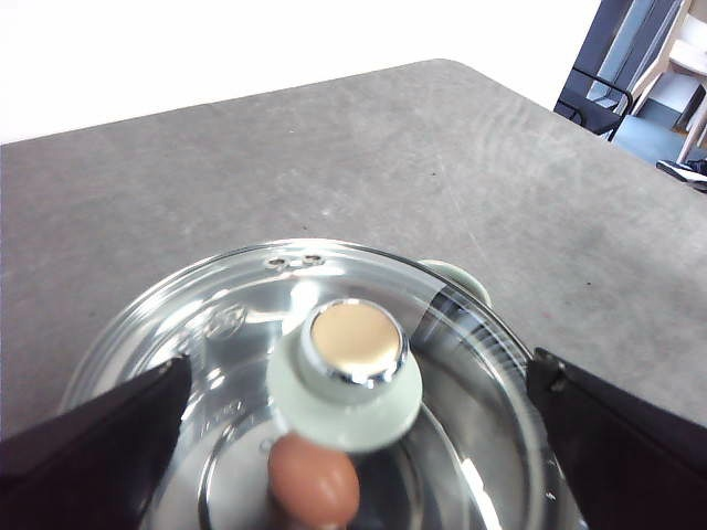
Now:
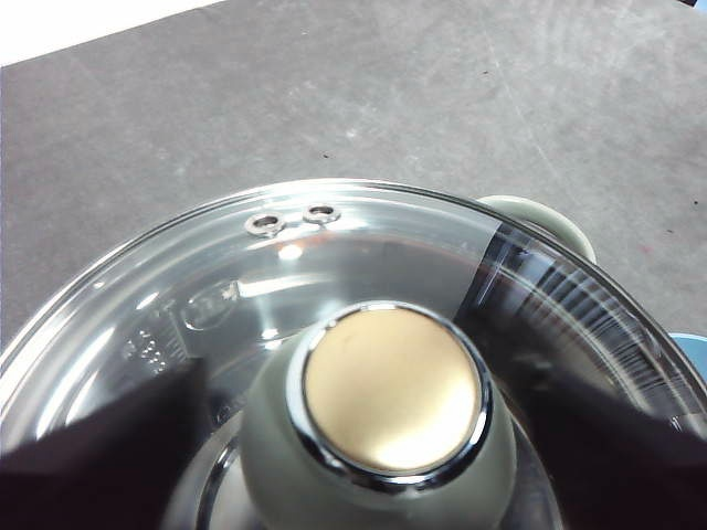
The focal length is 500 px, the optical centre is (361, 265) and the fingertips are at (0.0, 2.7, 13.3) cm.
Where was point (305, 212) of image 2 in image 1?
[302, 258]
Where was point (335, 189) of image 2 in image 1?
[322, 246]
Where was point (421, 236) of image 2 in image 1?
[377, 283]
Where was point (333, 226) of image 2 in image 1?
[319, 270]
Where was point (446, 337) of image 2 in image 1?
[386, 320]
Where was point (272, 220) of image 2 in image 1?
[281, 261]
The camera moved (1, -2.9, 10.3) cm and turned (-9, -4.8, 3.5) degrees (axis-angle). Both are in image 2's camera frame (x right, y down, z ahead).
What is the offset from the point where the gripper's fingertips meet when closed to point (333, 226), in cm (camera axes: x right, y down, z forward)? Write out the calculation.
In image 1: (319, 270)
Lens distortion: small
With the camera's turn undone = (319, 270) rotated by (9, 4.8, -3.5) degrees = (359, 192)
Disparity in y = 192 - 226 = -34 px
Pixels from centre = 192 - 265 = -73 px
Depth = (focal length * move down - pixels from centre * move ahead) / disparity = (500 * (-2.9) - (-73) * 10.3) / (-34) = (-1450 - (-751.9)) / (-34) = -698.1 / (-34) = 20.5 cm
Right of the camera = (x - centre x) * depth / focal length = (333 - 361) * 20.5 / 500 = -1.1 cm
Down from the camera = (y - centre y) * depth / focal length = (226 - 265) * 20.5 / 500 = -1.6 cm
Offset = (right, down, depth) - fingertips = (-1.1, -1.6, 20.5) - (0.0, 2.7, 13.3) = (-1.1, -4.3, 7.2) cm
Between the fingers? no
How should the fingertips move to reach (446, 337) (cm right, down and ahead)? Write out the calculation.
In image 1: (386, 320)
Lens distortion: small
With the camera's turn undone = (386, 320) rotated by (9, 4.8, -3.5) degrees = (429, 238)
Disparity in y = 238 - 337 = -99 px
Pixels from centre = 238 - 265 = -27 px
Depth = (focal length * move down - pixels from centre * move ahead) / disparity = (500 * (-2.9) - (-27) * 10.3) / (-99) = (-1450 - (-278.1)) / (-99) = -1171.9 / (-99) = 11.8 cm
Right of the camera = (x - centre x) * depth / focal length = (446 - 361) * 11.8 / 500 = 2.0 cm
Down from the camera = (y - centre y) * depth / focal length = (337 - 265) * 11.8 / 500 = 1.7 cm
Offset = (right, down, depth) - fingertips = (2.0, 1.7, 11.8) - (0.0, 2.7, 13.3) = (2.0, -1.0, -1.5) cm
Between the fingers? maybe
